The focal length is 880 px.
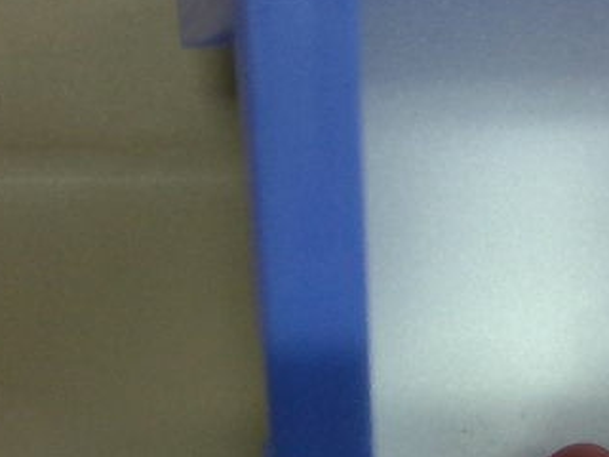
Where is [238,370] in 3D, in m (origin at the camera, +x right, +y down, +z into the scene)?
(-0.019, 0.041, 0.256)

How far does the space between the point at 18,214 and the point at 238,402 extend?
0.268 ft

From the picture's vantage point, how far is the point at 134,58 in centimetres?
23.6

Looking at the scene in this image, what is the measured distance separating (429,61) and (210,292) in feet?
0.290

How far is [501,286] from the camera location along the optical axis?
23.4 centimetres

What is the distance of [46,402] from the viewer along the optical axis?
0.259m

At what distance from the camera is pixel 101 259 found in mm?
248

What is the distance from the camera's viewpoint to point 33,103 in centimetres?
23.7

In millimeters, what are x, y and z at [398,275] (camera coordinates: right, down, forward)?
(25, 12, 232)

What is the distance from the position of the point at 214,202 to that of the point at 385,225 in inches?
1.94

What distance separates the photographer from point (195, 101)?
0.240 metres

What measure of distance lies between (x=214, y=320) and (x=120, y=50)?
7.8 centimetres

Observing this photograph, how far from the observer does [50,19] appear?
23.3 cm

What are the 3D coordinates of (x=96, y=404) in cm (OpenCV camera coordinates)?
(-6.1, 5.2, 25.9)

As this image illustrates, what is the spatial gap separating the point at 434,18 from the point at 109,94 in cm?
8.8

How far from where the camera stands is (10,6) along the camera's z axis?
232mm

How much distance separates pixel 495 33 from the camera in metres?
0.224

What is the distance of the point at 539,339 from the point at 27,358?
145mm
